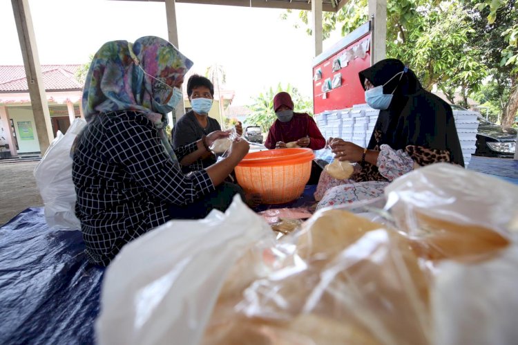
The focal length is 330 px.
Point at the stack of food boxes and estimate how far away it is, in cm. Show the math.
Location: (367, 121)
Endpoints: (315, 119), (476, 132)
Span in pixels = sqrt((476 - 315)^2 + (132 - 119)^2) = 162 px
Physical span ≈ 134.3 cm
Distance = focal length * physical span / span in pixels = 330 * 134.3 / 162 = 273.6 cm
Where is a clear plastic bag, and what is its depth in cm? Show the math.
Location: (59, 180)
Endpoints: (57, 226), (75, 119)
Span in pixels = sqrt((75 - 57)^2 + (226 - 119)^2) = 109 px
Physical span ≈ 52.3 cm
Distance = focal length * physical span / span in pixels = 330 * 52.3 / 109 = 158.3 cm
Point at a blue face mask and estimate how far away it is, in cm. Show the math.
Location: (380, 97)
Endpoints: (369, 106), (405, 69)
Span in pixels = sqrt((405 - 369)^2 + (106 - 69)^2) = 52 px
Physical span ≈ 22.6 cm
Distance = focal length * physical span / span in pixels = 330 * 22.6 / 52 = 143.4 cm
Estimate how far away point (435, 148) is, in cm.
123.6
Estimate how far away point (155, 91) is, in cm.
120.3
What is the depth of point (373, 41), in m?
2.57
